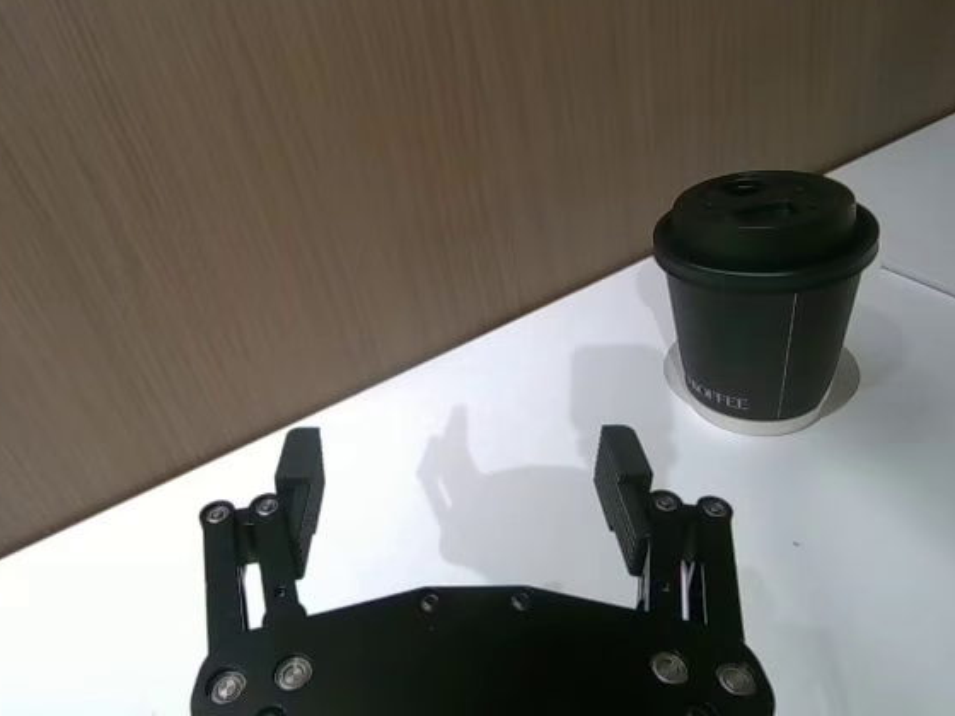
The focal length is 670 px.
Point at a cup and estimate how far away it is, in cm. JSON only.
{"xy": [763, 309], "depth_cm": 26.9}
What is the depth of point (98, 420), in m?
0.35
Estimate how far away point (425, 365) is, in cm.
42.1
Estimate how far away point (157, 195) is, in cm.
32.1
